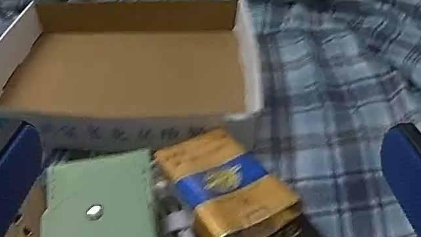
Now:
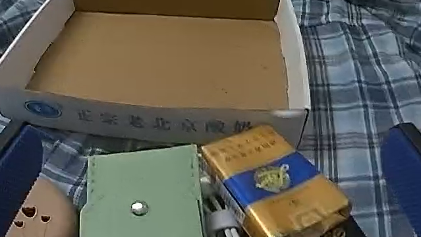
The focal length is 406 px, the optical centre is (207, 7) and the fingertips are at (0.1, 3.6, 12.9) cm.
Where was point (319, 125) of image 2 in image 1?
[276, 128]
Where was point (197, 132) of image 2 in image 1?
[153, 139]
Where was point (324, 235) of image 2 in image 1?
[277, 232]
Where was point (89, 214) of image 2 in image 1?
[49, 219]
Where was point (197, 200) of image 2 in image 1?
[149, 203]
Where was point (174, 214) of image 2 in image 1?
[128, 216]
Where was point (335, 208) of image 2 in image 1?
[285, 205]
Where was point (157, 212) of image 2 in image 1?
[111, 215]
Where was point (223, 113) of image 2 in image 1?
[179, 120]
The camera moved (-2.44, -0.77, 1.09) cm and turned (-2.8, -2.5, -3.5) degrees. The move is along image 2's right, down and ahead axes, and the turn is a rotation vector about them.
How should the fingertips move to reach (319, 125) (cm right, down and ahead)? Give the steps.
Same point in image 1: (276, 128)
Lens distortion: too large to triangulate
Depth ≈ 30.1 cm
Right of the camera ≈ 8.7 cm
Down from the camera ≈ 9.2 cm
From the fingertips = (right, down, depth) - fingertips = (8.7, 9.2, 30.1) - (0.1, 3.6, 12.9) = (8.6, 5.6, 17.2) cm
Between the fingers? no
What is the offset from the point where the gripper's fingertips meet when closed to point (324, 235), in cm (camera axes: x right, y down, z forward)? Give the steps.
Same point in image 1: (277, 232)
Lens distortion: too large to triangulate
Depth ≈ 19.4 cm
Right of the camera ≈ 6.5 cm
Down from the camera ≈ 12.7 cm
From the fingertips = (right, down, depth) - fingertips = (6.5, 12.7, 19.4) - (0.1, 3.6, 12.9) = (6.4, 9.1, 6.5) cm
Between the fingers? no
